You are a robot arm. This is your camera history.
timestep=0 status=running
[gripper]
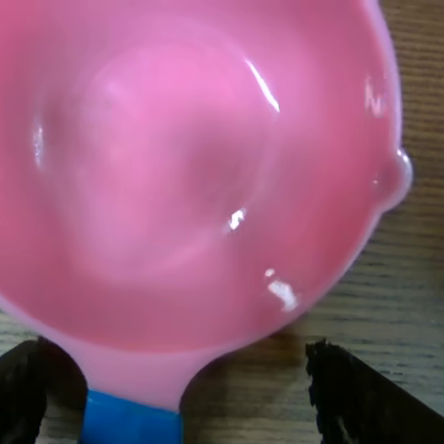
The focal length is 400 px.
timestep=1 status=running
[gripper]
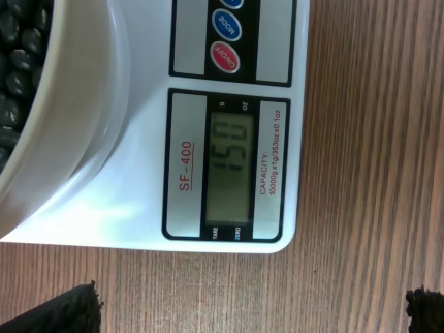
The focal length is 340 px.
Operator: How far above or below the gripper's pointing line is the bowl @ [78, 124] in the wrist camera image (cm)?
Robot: up by 4.7
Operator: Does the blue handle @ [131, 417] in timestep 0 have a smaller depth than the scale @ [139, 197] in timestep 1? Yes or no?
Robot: Yes
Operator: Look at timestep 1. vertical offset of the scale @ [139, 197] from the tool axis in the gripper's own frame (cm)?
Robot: up by 0.2
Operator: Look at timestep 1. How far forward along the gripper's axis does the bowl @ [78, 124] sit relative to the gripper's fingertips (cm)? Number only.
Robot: 1.8
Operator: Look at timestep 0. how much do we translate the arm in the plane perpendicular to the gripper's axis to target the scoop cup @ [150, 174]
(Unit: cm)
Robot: left by 0.7 and up by 4.3
